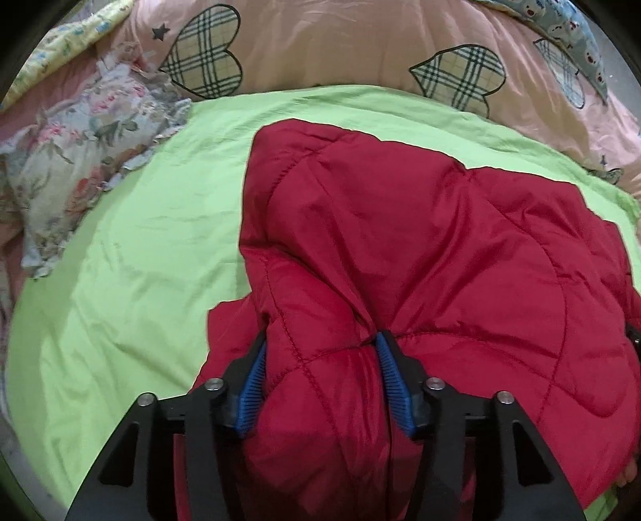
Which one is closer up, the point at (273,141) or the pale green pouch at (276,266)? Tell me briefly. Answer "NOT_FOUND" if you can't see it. NOT_FOUND
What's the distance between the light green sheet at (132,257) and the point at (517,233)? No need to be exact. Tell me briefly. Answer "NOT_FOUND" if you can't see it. About 36 centimetres.
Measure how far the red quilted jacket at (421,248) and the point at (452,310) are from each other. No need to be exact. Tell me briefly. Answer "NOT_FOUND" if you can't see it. About 3 centimetres apart.
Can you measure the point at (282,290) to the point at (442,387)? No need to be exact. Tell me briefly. Approximately 7 centimetres.
